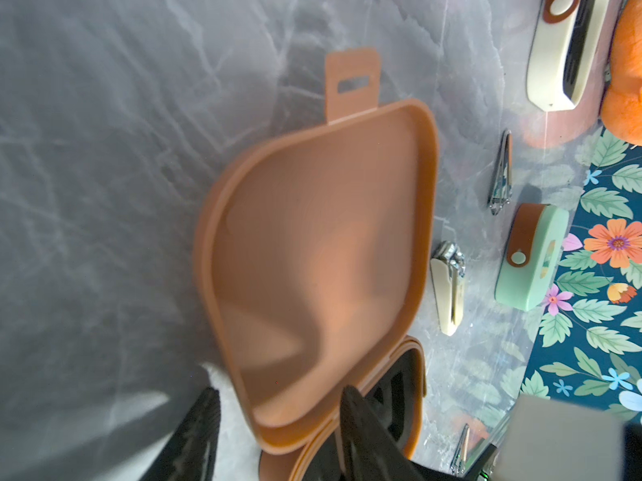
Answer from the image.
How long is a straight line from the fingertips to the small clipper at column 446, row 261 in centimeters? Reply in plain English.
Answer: About 13.9 centimetres from the small clipper at column 446, row 261.
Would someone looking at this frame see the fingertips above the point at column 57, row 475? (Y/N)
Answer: Y.
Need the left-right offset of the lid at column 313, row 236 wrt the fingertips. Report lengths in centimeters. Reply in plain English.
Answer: Just about 1.0 centimetres right.
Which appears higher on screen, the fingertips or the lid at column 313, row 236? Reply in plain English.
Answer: In the frame, the lid at column 313, row 236 appears higher than the fingertips.
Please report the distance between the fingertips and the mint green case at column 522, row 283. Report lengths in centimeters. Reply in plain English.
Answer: It measures 30.8 centimetres.
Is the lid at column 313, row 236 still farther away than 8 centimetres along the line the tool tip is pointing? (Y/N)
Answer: N.
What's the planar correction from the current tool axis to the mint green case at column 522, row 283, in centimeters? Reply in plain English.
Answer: You'd move 24.5 centimetres right and 7.1 centimetres down.
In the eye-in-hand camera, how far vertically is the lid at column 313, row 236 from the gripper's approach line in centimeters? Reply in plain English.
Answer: The lid at column 313, row 236 is 4.4 centimetres up.
